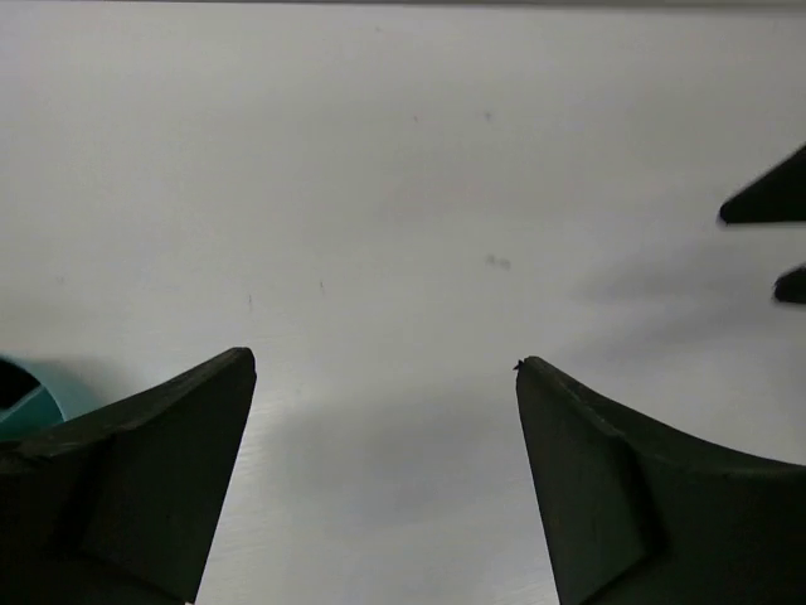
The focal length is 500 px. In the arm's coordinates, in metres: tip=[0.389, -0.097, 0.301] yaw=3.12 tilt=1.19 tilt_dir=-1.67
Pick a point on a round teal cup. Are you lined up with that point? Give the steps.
Round teal cup: pixel (40, 396)
Spot straight below the gripper: (327, 423)
Gap right in the image ≈ -0.183 m
Gap up in the image ≈ 0.005 m
Image right, in the arm's axes = (cos(yaw), sin(yaw)) = (cos(3.12), sin(3.12)) = (-1.000, 0.022)
Image up, in the arm's axes = (-sin(yaw), cos(yaw)) = (-0.022, -1.000)
Move = gap right × image right + gap up × image up = -0.183 × (-1.000, 0.022) + 0.005 × (-0.022, -1.000) = (0.183, -0.009) m
Target = tip + move = (0.389, -0.097) + (0.183, -0.009) = (0.572, -0.106) m
Distance to move = √(0.183² + (-0.009)²) = 0.183 m
Lined up (within 0.02 m)? 0.183 ≥ 0.02, so no
